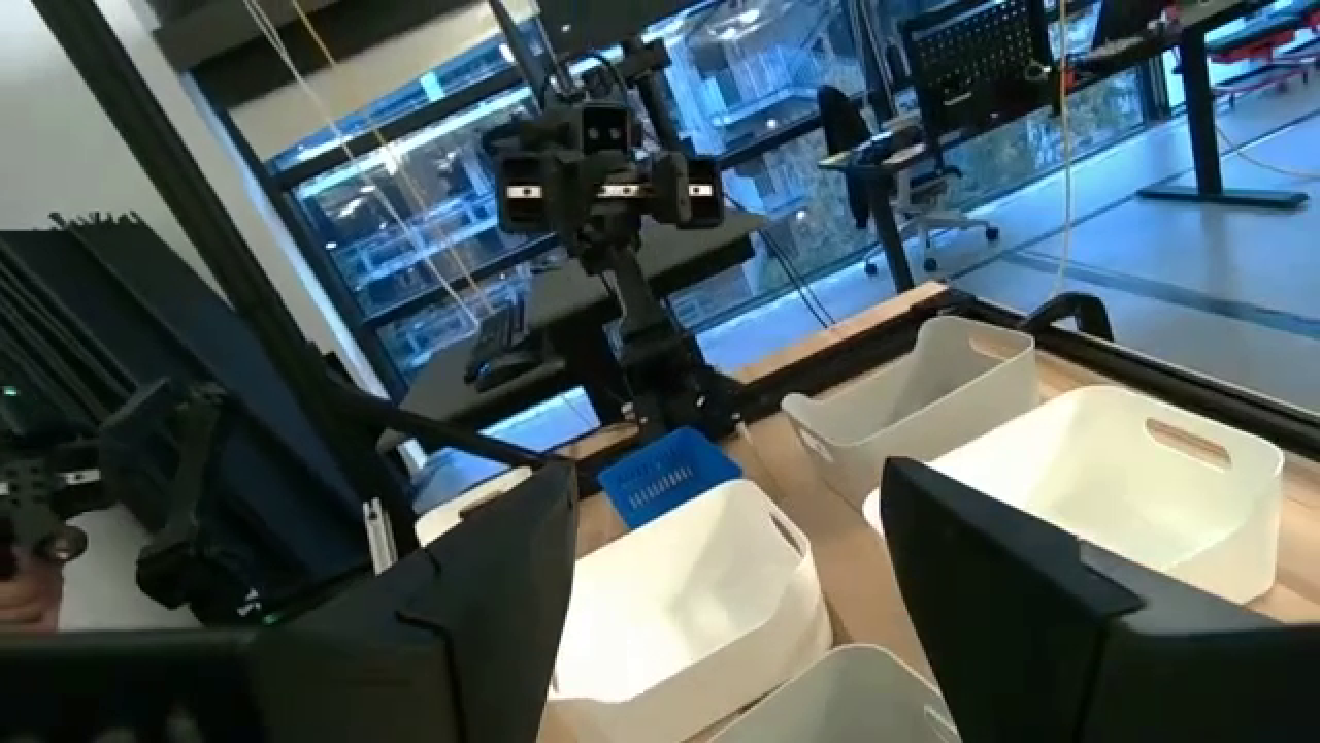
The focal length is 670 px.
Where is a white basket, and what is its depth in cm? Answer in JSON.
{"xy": [1147, 477], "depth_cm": 43.8}
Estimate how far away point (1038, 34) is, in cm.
226.4
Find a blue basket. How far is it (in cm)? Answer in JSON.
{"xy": [681, 465], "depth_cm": 72.3}
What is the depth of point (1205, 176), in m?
2.975
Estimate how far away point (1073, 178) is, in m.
3.711
